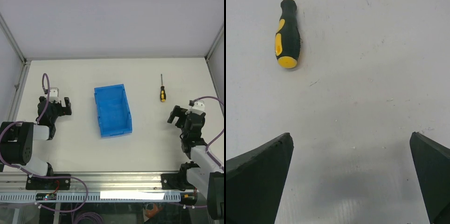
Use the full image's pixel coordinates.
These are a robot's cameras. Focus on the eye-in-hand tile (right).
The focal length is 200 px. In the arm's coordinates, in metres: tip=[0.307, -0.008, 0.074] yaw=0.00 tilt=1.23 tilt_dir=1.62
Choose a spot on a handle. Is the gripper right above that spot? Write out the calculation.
Handle: pixel (286, 35)
Going straight down, the gripper lands at: (361, 151)
Error right in the picture ≈ -0.082 m
Error up in the picture ≈ 0.131 m
Picture right, in the arm's axes = (cos(yaw), sin(yaw)) = (cos(0.00), sin(0.00)) = (1.000, 0.000)
Picture up, in the arm's axes = (-sin(yaw), cos(yaw)) = (0.000, 1.000)
Move = error right · picture right + error up · picture up = -0.082 · (1.000, 0.000) + 0.131 · (0.000, 1.000) = (-0.082, 0.131) m
Goal = tip + move = (0.307, -0.008) + (-0.082, 0.131) = (0.225, 0.123) m
Length of the move = √((-0.082)² + 0.131²) = 0.155 m
Lined up (within 0.02 m)? 0.155 ≥ 0.02, so no
